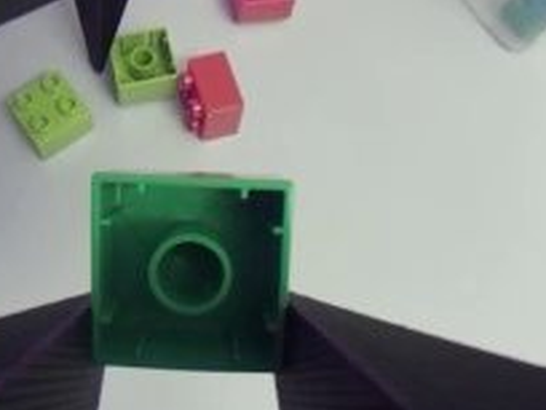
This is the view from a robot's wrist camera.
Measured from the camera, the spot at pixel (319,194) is 12 in away.
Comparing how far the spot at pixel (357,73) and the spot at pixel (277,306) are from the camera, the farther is the spot at pixel (357,73).
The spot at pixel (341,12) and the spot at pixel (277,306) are 11 in apart.
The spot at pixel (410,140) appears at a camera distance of 13 in.
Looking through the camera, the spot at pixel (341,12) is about 14 in away.
